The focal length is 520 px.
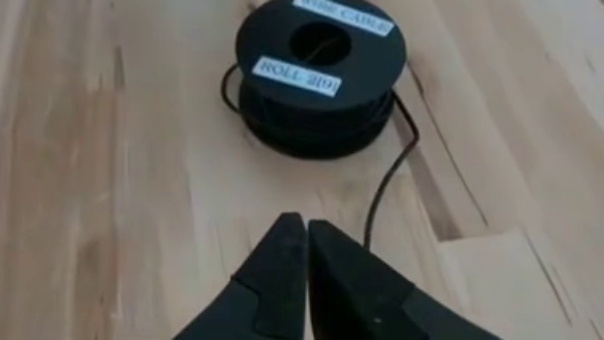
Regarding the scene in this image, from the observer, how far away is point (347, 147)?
212 millimetres

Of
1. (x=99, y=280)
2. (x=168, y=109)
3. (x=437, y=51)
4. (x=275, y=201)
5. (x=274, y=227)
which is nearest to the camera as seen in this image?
(x=274, y=227)

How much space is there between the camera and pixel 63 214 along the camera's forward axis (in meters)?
0.195

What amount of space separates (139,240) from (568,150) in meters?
0.179

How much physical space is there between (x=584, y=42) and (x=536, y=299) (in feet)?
0.461

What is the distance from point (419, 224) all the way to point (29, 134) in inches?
6.56

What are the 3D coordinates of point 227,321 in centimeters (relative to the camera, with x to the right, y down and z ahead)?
(-0.9, 1.8, 6.3)

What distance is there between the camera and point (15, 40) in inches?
9.58

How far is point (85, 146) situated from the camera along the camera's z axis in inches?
8.36

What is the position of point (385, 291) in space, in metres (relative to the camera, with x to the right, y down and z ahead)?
(0.011, 0.017, 0.074)

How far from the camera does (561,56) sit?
25.5 cm

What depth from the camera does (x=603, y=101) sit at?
0.791 feet

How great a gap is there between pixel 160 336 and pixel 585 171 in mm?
179

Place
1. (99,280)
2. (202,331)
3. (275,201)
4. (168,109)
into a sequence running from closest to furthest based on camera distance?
1. (202,331)
2. (99,280)
3. (275,201)
4. (168,109)

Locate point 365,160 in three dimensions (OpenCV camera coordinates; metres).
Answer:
(0.025, -0.004, 0.217)

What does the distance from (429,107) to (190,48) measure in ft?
0.377

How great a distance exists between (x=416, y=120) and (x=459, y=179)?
0.107ft

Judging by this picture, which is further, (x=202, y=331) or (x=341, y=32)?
(x=341, y=32)

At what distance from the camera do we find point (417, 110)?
0.233 metres

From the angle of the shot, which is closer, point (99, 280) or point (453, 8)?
point (99, 280)

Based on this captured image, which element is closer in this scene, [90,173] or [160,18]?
[90,173]

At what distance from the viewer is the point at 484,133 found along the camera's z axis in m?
0.228

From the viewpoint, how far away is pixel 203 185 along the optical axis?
20.6 centimetres
